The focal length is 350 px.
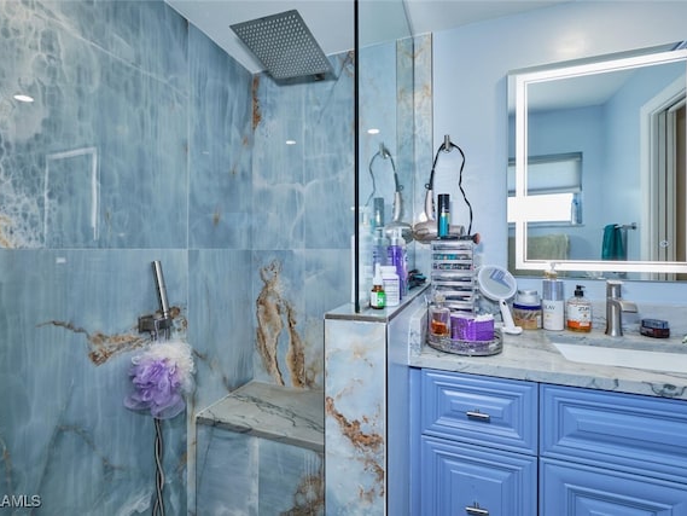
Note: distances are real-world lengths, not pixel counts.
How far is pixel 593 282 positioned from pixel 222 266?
1.59m

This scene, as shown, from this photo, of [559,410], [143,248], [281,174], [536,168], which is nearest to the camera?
[559,410]

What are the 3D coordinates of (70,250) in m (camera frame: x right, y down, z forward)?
(-0.78, -0.02, 0.99)

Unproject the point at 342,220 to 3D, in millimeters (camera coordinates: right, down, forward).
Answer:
(-6, -181, 1669)

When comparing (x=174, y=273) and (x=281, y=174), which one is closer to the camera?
(x=174, y=273)

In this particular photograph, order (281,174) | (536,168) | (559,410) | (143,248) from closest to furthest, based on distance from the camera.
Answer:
1. (559,410)
2. (143,248)
3. (536,168)
4. (281,174)

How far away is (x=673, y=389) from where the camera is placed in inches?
33.3

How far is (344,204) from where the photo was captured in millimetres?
1662

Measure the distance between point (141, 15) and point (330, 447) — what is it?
153 centimetres

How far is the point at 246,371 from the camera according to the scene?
1777mm

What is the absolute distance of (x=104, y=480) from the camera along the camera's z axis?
1076 millimetres

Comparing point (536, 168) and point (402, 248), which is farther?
point (536, 168)

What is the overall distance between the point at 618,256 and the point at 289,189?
1.45m

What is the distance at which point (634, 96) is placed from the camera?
4.38 feet

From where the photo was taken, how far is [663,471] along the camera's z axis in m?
0.86

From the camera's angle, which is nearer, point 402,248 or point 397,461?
point 397,461

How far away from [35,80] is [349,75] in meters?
1.24

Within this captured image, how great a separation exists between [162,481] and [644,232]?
6.62 feet

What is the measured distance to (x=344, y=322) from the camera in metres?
0.89

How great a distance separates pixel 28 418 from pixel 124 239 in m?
0.55

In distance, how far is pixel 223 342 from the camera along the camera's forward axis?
1613mm

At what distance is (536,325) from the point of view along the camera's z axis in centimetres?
139

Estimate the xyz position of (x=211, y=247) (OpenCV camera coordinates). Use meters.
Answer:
(-0.59, -0.05, 1.55)
